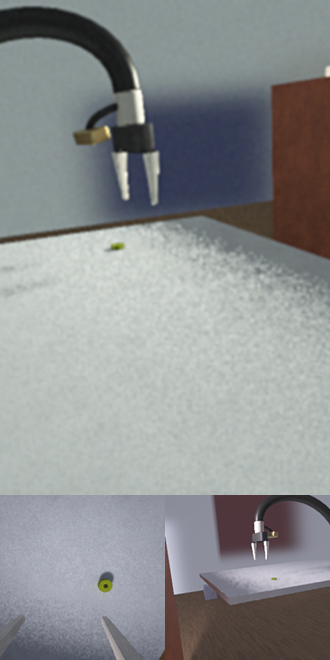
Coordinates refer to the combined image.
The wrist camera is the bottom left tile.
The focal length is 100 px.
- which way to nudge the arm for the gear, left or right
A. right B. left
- A
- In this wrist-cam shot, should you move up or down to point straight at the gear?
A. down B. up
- B
